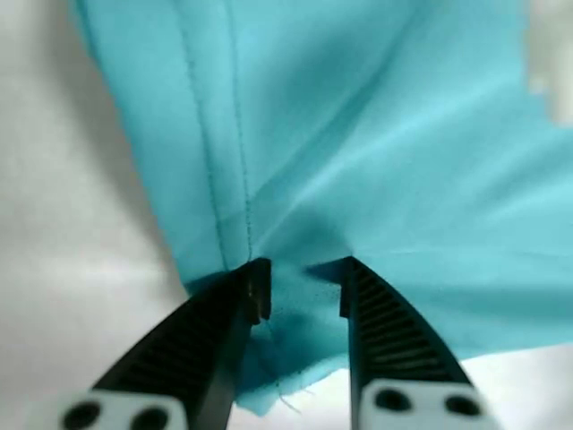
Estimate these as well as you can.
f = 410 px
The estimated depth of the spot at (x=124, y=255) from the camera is 119 mm.
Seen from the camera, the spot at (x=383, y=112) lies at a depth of 104 mm.
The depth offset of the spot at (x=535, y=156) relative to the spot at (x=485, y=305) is -38 mm.
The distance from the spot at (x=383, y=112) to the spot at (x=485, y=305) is 90 mm.
